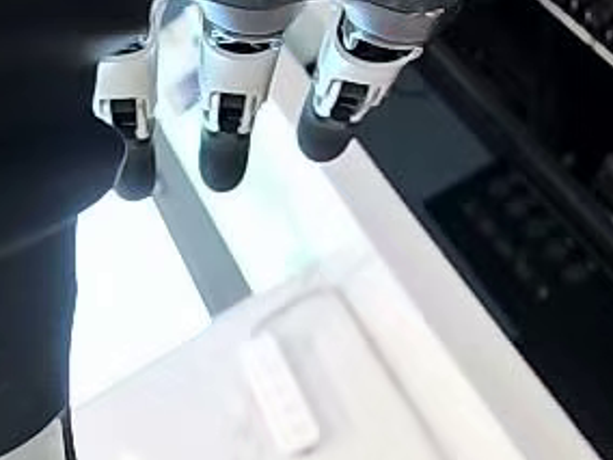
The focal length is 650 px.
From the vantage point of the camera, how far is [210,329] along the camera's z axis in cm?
106.5

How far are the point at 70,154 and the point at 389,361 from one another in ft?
2.937

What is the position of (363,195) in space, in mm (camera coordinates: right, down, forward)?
(38, -23, 501)

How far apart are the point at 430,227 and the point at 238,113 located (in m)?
0.354

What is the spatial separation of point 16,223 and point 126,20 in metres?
0.022

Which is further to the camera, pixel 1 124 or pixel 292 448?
pixel 292 448

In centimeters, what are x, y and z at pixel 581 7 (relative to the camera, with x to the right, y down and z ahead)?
(20.1, -16.4, 58.8)

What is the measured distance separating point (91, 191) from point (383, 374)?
0.942 metres

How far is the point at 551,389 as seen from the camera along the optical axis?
442 mm

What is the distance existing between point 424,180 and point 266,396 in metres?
0.541

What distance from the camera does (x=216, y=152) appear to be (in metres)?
0.193

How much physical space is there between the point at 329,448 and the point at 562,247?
21.39 inches

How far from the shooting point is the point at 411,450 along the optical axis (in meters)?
0.905

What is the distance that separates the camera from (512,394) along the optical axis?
39.8 centimetres

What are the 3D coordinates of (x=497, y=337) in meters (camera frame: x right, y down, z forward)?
(0.112, 0.067, 0.423)

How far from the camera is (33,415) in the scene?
0.062m

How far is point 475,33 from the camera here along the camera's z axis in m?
0.602

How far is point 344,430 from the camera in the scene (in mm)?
939

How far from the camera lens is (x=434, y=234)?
0.516 metres

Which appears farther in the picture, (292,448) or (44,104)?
(292,448)
